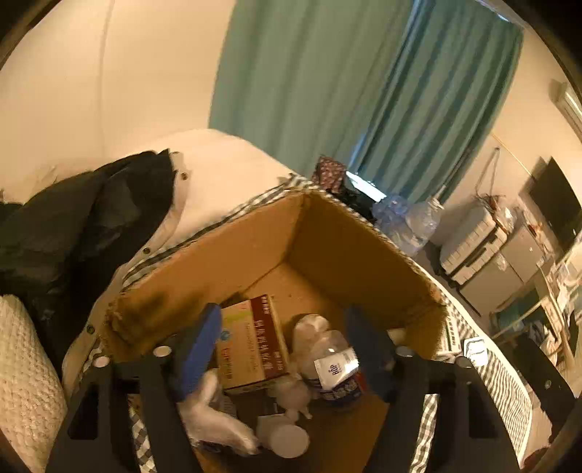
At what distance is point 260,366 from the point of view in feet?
0.616

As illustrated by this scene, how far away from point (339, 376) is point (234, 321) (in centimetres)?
12.2

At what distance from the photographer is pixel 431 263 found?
1.463 m

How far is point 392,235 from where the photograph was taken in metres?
1.438

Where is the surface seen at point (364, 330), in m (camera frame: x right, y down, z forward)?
(0.035, 0.036, 0.088)

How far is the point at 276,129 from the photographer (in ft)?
2.824

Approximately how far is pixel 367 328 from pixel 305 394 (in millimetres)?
174

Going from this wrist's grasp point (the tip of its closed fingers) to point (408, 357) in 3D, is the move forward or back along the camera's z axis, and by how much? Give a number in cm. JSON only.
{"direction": "back", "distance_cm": 6.4}

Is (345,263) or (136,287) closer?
(136,287)

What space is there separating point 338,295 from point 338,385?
0.137m

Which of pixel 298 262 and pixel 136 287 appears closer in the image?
pixel 136 287

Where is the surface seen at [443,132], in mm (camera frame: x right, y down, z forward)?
(1274, -914, 1250)

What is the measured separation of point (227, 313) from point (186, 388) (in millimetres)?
174

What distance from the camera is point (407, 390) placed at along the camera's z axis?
0.051 metres

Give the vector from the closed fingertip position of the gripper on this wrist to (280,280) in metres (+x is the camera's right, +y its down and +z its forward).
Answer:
(-0.002, 0.013, 0.195)

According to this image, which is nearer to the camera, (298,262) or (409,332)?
(409,332)

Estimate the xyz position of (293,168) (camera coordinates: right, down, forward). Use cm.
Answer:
(5.8, -43.6, 117.0)

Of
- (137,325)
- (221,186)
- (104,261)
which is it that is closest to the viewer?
(137,325)

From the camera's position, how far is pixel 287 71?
650 mm

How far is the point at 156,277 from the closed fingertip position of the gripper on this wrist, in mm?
95

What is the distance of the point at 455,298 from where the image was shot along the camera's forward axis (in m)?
1.302

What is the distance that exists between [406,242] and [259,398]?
1.450 m

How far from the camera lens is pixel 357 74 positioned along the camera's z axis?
3.243 ft

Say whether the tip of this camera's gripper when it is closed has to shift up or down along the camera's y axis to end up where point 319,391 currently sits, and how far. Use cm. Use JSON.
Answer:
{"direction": "down", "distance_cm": 11.5}

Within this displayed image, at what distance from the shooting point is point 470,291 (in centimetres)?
124.8

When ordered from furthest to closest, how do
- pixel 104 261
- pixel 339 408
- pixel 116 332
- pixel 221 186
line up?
pixel 221 186
pixel 104 261
pixel 339 408
pixel 116 332

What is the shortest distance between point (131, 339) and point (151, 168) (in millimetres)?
304
